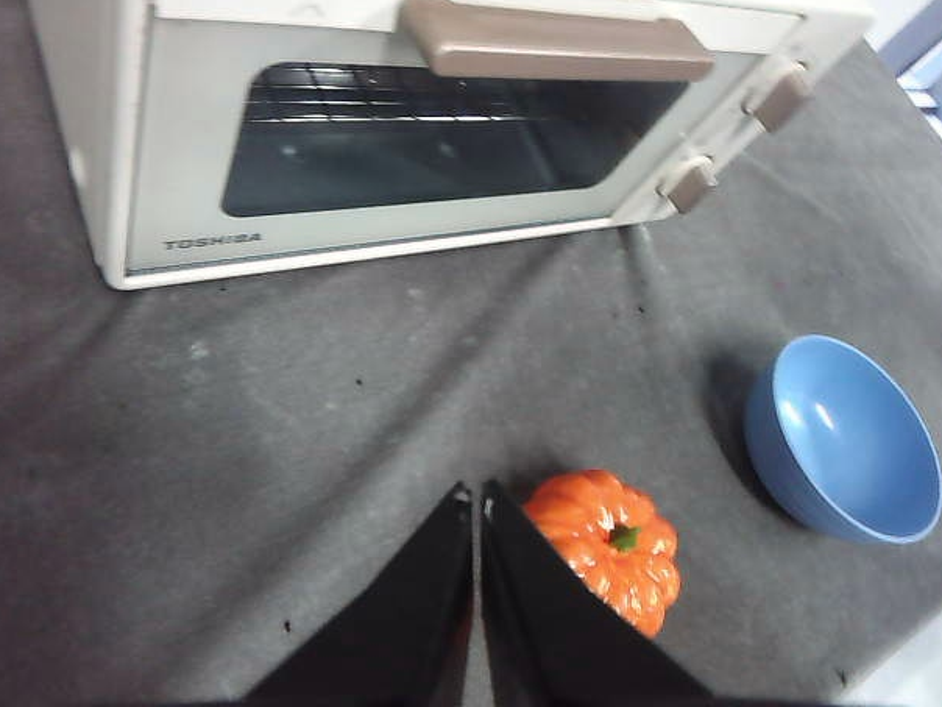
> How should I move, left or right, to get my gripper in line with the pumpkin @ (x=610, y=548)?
right
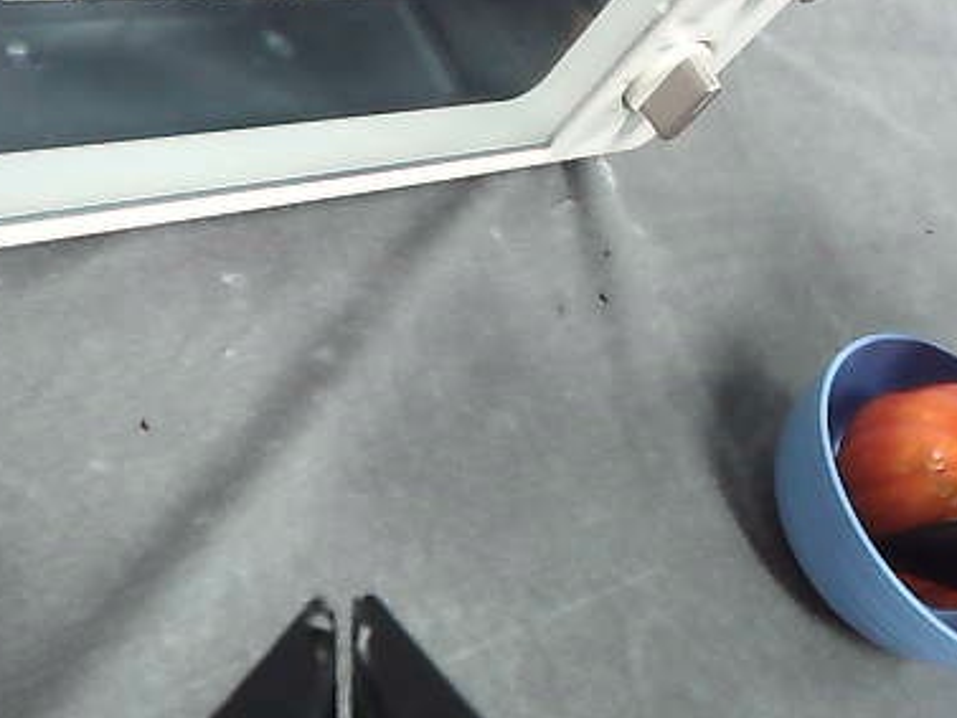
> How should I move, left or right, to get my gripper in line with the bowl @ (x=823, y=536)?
right
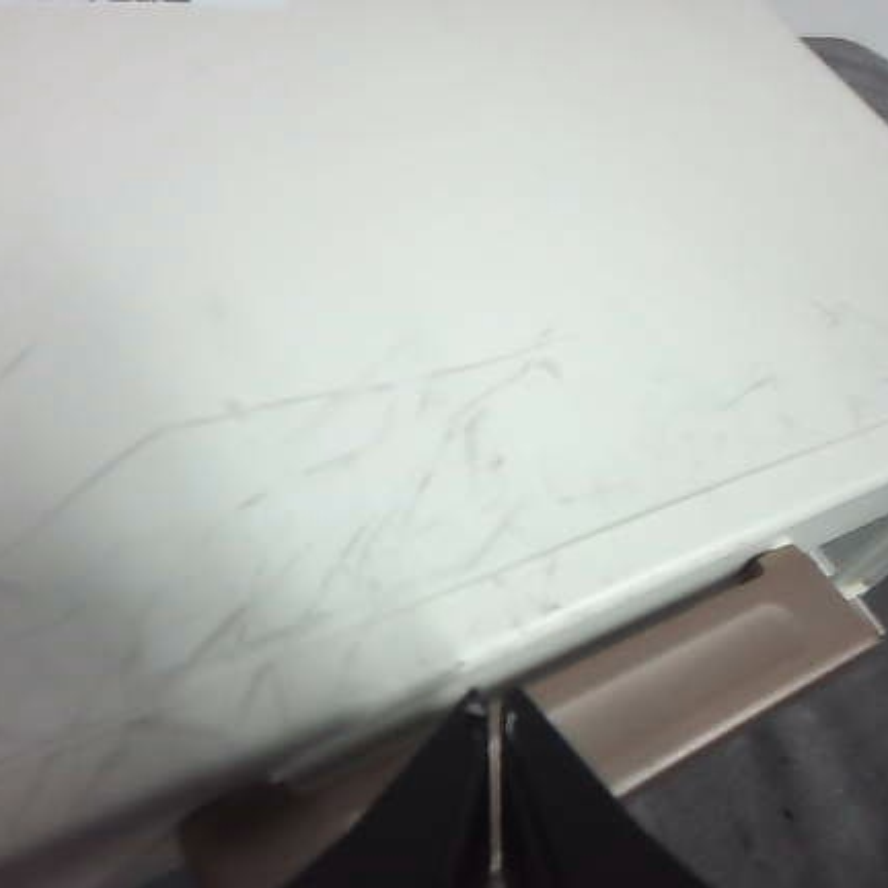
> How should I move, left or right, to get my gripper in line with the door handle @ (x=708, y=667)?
right
